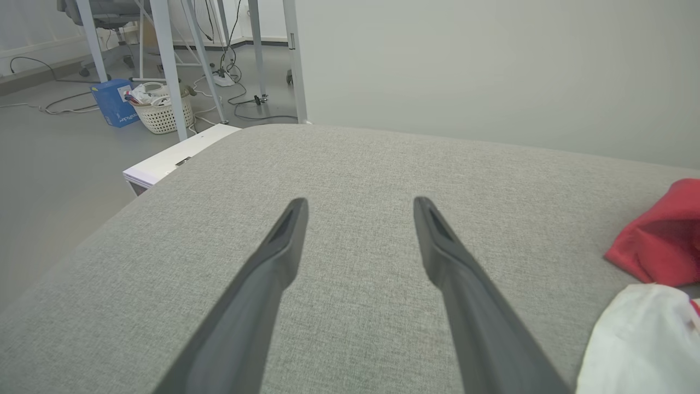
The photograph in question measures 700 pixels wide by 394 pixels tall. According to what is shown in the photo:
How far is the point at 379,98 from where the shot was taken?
62.6cm

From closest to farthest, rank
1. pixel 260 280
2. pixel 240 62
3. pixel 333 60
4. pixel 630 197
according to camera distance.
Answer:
pixel 260 280
pixel 630 197
pixel 333 60
pixel 240 62

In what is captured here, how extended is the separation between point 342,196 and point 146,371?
19.8 cm

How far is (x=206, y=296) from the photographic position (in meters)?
0.19

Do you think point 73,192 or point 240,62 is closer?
point 73,192

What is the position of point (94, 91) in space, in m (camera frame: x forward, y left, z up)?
(1.178, 1.176, 0.444)

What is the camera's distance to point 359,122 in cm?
68.0

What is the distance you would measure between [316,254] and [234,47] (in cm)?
300.5

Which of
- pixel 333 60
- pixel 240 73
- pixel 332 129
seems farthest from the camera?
pixel 240 73

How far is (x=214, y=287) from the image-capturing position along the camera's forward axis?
0.657ft

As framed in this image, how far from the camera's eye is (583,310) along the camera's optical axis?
176 millimetres

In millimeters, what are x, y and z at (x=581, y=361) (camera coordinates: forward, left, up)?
(153, -140, -105)

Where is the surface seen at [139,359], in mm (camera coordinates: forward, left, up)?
(163, 135, -110)

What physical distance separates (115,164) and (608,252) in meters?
1.43

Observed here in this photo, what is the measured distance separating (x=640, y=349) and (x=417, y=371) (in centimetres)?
14.2

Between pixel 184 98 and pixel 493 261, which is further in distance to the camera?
pixel 184 98

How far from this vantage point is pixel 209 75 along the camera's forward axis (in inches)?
46.47

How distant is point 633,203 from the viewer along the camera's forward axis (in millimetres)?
262

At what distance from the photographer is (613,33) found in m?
0.43

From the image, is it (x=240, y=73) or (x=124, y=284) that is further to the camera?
(x=240, y=73)

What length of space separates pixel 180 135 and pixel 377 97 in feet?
2.66

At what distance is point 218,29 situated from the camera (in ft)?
7.69

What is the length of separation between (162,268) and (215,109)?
4.674 feet
